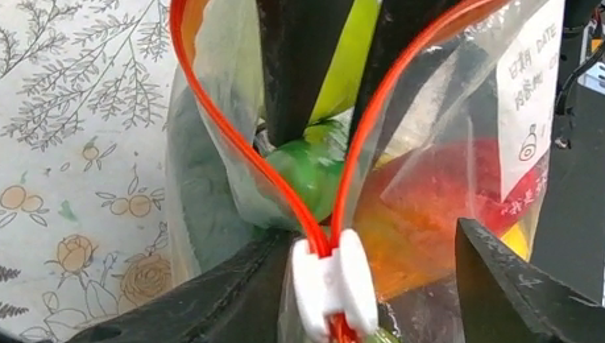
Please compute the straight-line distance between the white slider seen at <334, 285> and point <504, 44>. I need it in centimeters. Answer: about 6.6 cm
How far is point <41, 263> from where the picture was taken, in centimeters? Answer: about 29.8 cm
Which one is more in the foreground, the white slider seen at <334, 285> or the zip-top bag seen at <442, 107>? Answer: the white slider
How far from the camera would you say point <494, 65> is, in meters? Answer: about 0.125 m
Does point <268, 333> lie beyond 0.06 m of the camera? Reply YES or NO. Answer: YES
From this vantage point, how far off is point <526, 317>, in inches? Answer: about 3.1 in
